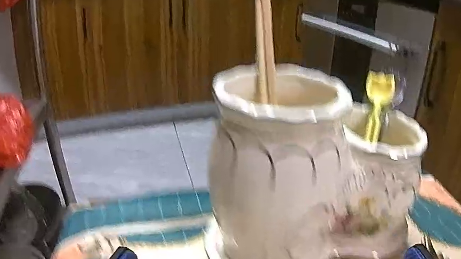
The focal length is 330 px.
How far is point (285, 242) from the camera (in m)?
0.206
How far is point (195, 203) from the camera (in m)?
0.316
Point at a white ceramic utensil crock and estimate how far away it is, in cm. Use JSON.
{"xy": [278, 160], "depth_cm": 17.9}
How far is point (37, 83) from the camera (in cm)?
66.5
